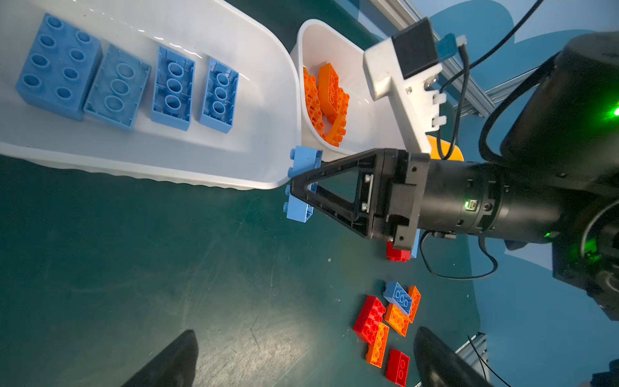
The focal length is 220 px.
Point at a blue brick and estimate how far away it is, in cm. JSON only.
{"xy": [114, 97], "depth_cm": 18.3}
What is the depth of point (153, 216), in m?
0.207
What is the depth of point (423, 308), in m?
0.482
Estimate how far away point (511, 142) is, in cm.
14.3
